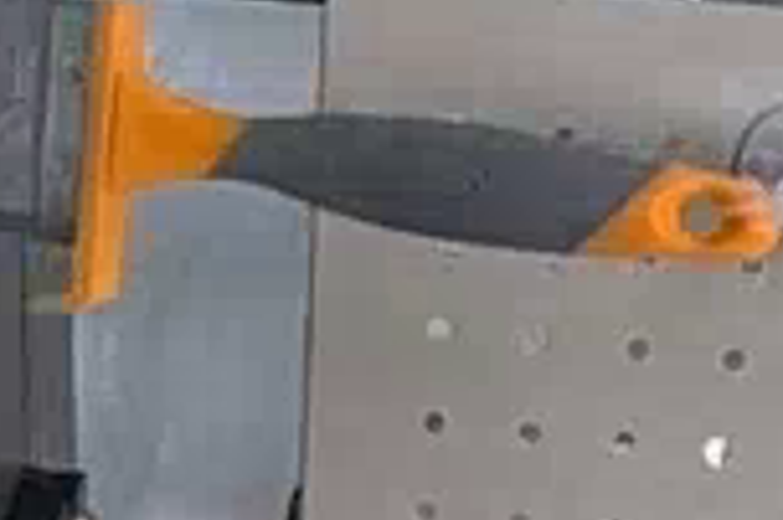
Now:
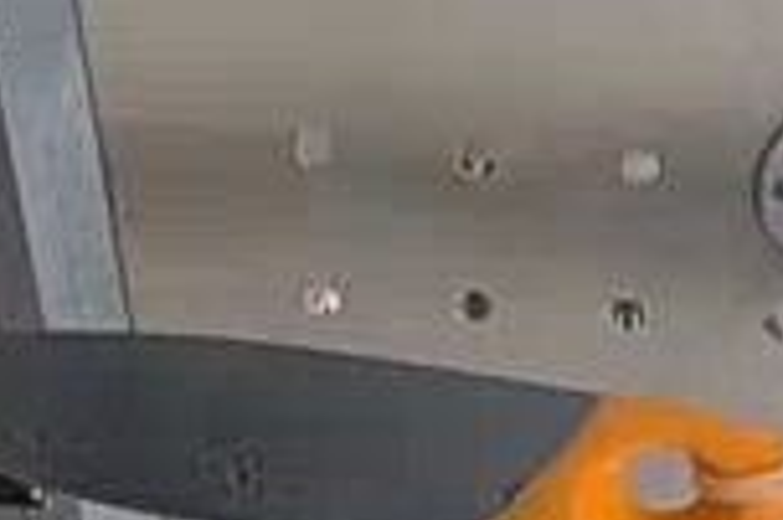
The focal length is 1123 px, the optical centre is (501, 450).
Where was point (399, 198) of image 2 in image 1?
hidden
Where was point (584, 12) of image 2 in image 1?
[634, 50]
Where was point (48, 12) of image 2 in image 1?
hidden
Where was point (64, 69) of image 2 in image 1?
hidden
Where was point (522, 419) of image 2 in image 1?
[624, 179]
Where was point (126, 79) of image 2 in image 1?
[343, 75]
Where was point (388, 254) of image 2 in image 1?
hidden
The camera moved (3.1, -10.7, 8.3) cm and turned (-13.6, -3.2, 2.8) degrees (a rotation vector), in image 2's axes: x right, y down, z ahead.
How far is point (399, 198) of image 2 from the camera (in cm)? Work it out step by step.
Same point in image 1: hidden, so can't triangulate
Depth ~ 20.2 cm
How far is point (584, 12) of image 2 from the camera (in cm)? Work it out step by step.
Same point in image 1: (634, 50)
Lens distortion: small
With the camera's turn undone = (634, 50) rotated by (13.6, 3.2, -2.8) degrees = (690, -299)
Parallax in y = -299 - 12 = -311 px
Pixels from centre = -299 - 450 = -749 px
Depth = (focal length * move down - pixels from centre * move ahead) / parallax = (1123 * (-10.7) - (-749) * 8.3) / (-311) = (-12016.1 - (-6216.7)) / (-311) = -5799.4 / (-311) = 18.6 cm
